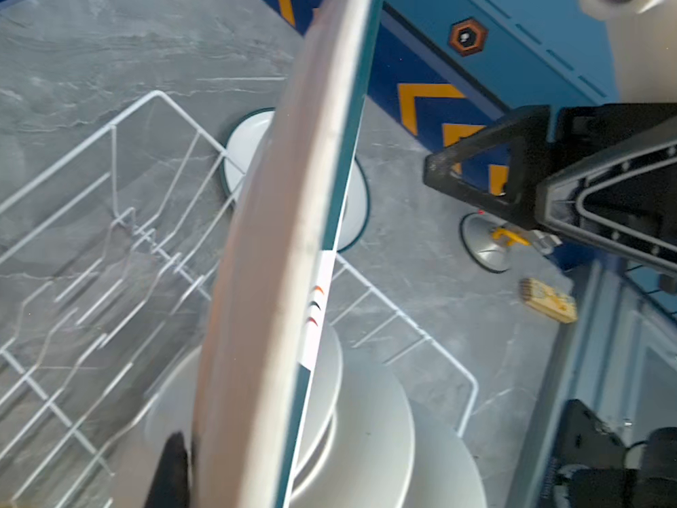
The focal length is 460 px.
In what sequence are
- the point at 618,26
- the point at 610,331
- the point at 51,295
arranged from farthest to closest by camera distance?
the point at 610,331 > the point at 51,295 > the point at 618,26

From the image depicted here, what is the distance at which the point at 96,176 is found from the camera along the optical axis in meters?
0.40

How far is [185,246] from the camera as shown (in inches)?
16.84

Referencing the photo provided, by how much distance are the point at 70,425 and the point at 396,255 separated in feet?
1.25

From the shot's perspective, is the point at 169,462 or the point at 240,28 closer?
the point at 169,462

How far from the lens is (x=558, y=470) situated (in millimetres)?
552

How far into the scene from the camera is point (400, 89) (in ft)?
2.33

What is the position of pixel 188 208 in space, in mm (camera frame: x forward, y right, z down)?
(444, -154, -42)

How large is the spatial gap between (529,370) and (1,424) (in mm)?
538

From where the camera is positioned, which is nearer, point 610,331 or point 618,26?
point 618,26

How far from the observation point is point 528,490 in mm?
535

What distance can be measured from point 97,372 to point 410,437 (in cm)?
23.6

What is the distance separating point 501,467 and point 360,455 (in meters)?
0.29

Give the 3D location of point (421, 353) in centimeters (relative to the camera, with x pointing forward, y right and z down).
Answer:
(53.4, 7.5, 9.3)

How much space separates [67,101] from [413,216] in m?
0.42

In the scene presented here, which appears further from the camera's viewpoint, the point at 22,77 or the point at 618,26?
the point at 22,77

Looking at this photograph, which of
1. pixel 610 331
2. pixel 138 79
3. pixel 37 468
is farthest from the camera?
pixel 610 331

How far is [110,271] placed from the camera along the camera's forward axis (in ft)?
1.24

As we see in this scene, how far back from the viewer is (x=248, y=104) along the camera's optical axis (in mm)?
539

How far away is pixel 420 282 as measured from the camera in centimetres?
57.3

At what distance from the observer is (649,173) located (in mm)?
250

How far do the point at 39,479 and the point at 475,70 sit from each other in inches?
25.40

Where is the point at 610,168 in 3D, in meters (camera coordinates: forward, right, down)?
(0.214, 0.099, -0.033)
